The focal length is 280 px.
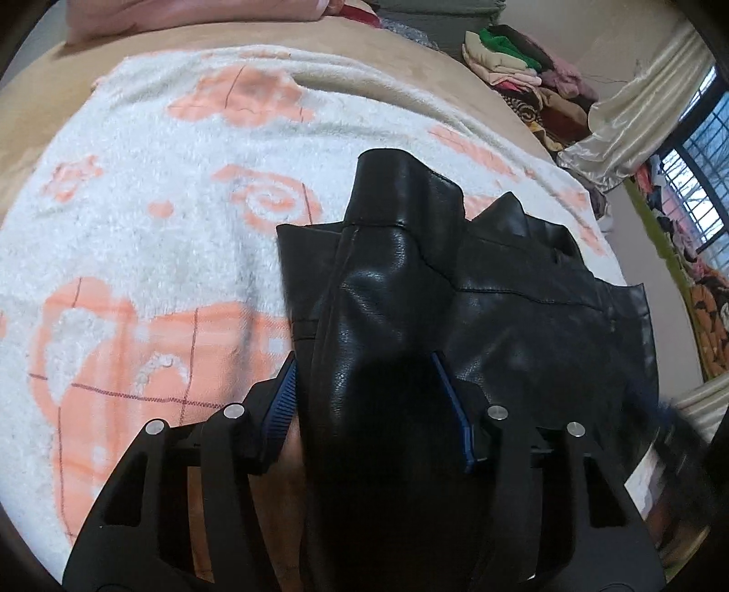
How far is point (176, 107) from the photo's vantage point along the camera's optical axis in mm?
169

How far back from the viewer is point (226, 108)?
7.39 inches

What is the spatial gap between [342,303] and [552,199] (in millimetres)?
530

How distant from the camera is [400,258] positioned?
10.8 centimetres

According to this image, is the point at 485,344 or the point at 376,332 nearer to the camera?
the point at 376,332

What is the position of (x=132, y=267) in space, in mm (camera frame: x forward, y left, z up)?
(106, 118, 11)

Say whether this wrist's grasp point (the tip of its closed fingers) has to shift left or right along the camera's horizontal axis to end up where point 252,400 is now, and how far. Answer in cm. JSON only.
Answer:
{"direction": "left", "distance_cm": 3.6}

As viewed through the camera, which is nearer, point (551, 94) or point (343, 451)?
point (343, 451)

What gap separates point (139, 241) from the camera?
113 millimetres

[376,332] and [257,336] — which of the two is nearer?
[376,332]

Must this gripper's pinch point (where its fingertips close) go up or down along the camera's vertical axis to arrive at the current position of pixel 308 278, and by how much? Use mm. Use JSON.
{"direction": "up", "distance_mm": 40}

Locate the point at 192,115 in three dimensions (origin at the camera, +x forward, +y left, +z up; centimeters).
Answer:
(17.2, 14.5, 14.8)

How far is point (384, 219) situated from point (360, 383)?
0.07 metres

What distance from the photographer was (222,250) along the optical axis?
131mm

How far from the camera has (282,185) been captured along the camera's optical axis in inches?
6.85

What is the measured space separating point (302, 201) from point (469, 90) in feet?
2.86

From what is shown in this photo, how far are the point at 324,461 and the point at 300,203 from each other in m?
0.15

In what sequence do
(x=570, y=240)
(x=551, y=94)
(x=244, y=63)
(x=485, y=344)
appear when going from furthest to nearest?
(x=551, y=94) → (x=570, y=240) → (x=244, y=63) → (x=485, y=344)

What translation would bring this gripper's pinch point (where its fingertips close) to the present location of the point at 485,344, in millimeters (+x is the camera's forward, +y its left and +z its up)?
(3, -63, 6)

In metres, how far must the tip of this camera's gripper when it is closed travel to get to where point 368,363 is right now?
0.04

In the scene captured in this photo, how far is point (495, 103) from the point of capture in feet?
2.56

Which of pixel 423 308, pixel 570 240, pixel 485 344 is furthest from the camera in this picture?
pixel 570 240

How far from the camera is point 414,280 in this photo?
112mm

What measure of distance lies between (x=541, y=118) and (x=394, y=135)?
159.7 cm

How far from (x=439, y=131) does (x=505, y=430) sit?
14.97 inches

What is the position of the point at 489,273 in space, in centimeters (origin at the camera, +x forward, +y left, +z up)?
(15.8, -7.6, 0.9)

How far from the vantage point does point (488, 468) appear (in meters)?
0.06
